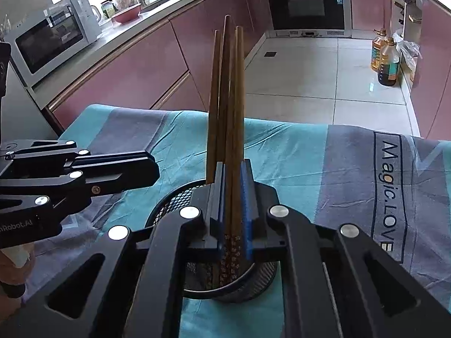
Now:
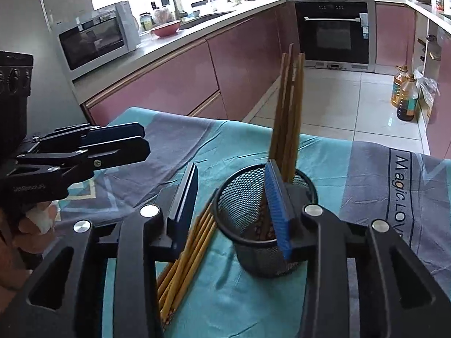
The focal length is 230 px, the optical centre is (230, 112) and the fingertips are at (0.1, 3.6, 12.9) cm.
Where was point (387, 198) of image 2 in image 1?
[373, 199]
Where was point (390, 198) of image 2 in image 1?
[377, 199]
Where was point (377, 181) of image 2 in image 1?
[360, 175]
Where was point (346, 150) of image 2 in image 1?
[321, 137]
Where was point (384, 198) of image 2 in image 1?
[370, 199]
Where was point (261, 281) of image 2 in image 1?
[225, 307]
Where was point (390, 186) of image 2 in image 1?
[377, 181]
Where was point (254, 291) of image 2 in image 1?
[218, 317]
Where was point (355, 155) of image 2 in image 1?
[332, 143]
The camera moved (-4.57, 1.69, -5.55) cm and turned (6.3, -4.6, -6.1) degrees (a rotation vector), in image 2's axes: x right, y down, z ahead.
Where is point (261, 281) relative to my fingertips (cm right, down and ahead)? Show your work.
Match in image 1: (225, 307)
Lens distortion: too large to triangulate
Depth ≈ 19.3 cm
Right of the camera ≈ 3.3 cm
Down from the camera ≈ 17.9 cm
From the fingertips = (right, down, depth) - fingertips = (3.3, 17.9, 19.3) - (0.1, 3.6, 12.9) = (3.2, 14.3, 6.4) cm
If I closed now, would that point be between the fingertips? no
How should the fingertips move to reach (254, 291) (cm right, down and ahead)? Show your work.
Match in image 1: (218, 317)
Lens distortion: too large to triangulate
Depth ≈ 18.4 cm
Right of the camera ≈ 2.6 cm
Down from the camera ≈ 18.6 cm
From the fingertips = (right, down, depth) - fingertips = (2.6, 18.6, 18.4) - (0.1, 3.6, 12.9) = (2.5, 15.0, 5.5) cm
If I closed now, would that point be between the fingertips? no
